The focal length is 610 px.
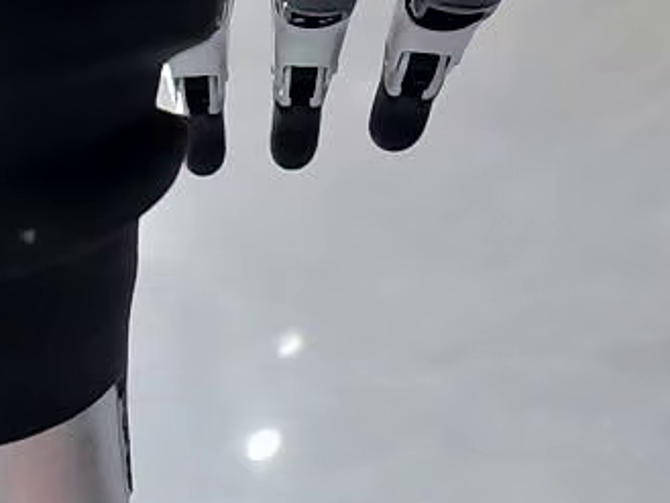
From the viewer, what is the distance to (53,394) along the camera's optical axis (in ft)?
0.185

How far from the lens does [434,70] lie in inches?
6.49

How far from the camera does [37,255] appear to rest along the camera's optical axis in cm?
4.8

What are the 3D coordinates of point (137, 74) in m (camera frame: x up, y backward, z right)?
(0.014, -0.049, -0.016)

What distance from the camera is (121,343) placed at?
6.3 centimetres

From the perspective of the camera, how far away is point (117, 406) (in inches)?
2.60

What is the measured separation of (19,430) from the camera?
0.056m

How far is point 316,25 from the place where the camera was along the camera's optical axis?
0.142 m

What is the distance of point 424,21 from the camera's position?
0.473 ft

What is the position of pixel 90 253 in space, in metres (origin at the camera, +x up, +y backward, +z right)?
(0.000, -0.054, -0.022)

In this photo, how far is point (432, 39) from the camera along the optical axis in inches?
5.94

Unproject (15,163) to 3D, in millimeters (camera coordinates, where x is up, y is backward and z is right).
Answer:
(7, -46, -25)
